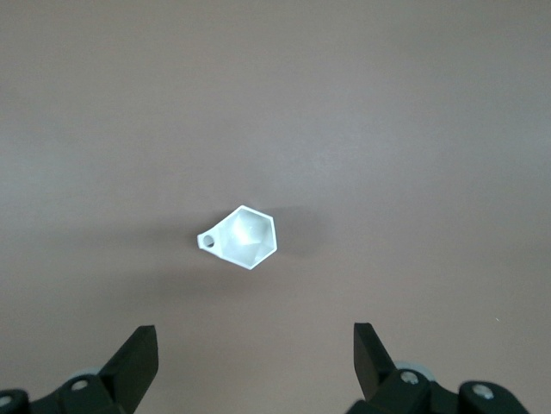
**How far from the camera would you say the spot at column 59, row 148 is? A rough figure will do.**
53 cm.

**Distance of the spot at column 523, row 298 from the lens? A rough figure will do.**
56 cm.

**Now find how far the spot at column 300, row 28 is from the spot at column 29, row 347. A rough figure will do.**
68 cm.

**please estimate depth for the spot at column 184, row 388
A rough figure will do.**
56 cm.

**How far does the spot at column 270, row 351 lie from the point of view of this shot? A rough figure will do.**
56 cm.

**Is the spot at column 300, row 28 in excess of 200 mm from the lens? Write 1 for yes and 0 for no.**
1

